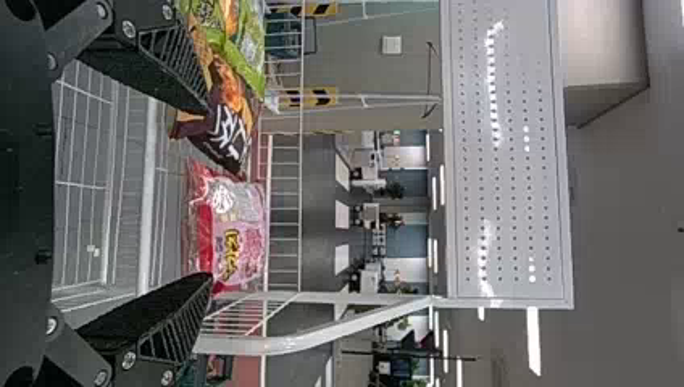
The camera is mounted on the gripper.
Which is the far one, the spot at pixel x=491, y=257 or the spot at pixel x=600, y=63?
the spot at pixel x=600, y=63

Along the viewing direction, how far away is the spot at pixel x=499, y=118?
57.7 cm

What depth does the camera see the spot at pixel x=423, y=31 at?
225.6 cm

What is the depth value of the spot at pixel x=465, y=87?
58.4 cm

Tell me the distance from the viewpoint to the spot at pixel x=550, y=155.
56.6 cm

